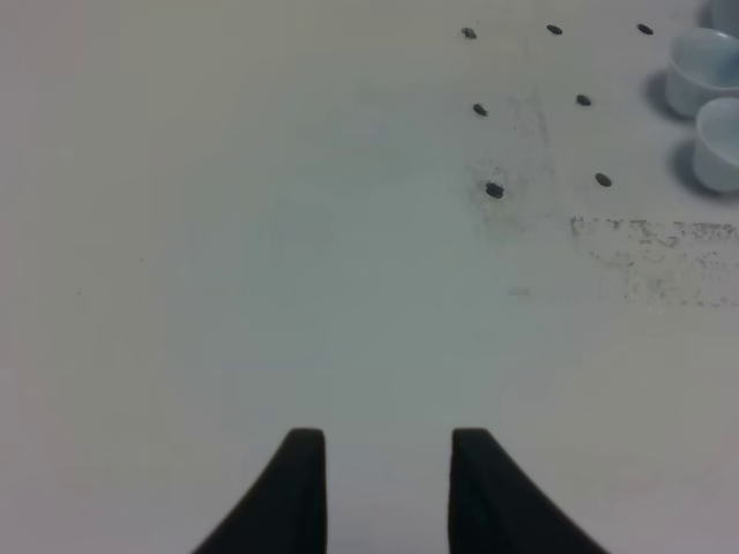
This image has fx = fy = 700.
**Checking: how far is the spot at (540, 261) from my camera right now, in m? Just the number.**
0.414

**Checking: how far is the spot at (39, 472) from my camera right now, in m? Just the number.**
0.327

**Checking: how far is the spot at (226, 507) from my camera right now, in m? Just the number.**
0.325

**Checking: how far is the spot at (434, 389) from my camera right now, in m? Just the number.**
0.365

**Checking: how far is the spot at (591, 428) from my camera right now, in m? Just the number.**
0.360

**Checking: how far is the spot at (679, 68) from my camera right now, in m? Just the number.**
0.457

